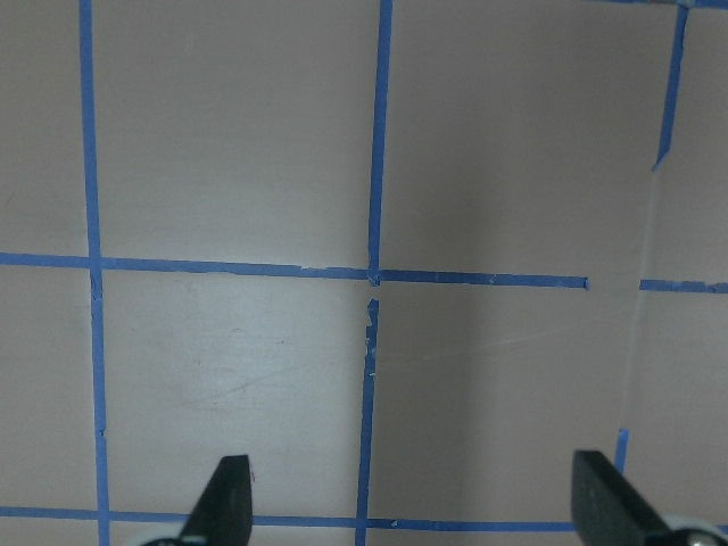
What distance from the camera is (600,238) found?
0.464m

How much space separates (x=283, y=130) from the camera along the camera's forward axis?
0.441 meters

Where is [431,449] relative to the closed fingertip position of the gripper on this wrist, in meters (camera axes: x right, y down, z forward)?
(0.048, 0.105, 0.332)

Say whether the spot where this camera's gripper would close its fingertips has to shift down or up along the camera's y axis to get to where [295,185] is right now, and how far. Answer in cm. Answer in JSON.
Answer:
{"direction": "up", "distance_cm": 13.3}

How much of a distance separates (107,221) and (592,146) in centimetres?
41.8

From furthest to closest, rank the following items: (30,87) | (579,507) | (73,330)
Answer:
(73,330) > (30,87) > (579,507)

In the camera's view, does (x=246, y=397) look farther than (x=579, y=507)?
Yes

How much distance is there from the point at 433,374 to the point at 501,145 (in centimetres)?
21.1

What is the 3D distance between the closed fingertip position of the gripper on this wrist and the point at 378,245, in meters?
0.311

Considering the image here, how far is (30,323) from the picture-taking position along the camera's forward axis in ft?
1.514

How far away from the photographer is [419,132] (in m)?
0.445

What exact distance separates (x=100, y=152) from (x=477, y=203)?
32.0 centimetres

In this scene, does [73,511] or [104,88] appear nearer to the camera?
[104,88]

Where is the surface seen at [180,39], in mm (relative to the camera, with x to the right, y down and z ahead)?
(-151, -191, 427)

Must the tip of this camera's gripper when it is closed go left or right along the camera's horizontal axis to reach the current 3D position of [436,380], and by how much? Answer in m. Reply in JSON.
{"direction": "right", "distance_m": 0.051}

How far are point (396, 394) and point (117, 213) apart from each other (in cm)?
29.0

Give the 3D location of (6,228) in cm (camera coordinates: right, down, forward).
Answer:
(-30.7, -4.0, 44.8)

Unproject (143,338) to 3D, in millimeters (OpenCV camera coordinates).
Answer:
(-197, 56, 467)

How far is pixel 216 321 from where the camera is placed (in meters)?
0.466

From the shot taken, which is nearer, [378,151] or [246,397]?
[378,151]

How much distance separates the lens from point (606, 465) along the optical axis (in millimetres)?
133

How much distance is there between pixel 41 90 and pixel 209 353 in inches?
10.15

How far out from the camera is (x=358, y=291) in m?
0.466

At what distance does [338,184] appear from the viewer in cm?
45.0

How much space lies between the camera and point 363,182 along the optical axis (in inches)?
17.73

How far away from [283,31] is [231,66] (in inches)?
2.02

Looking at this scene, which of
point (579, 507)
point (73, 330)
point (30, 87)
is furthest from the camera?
point (73, 330)
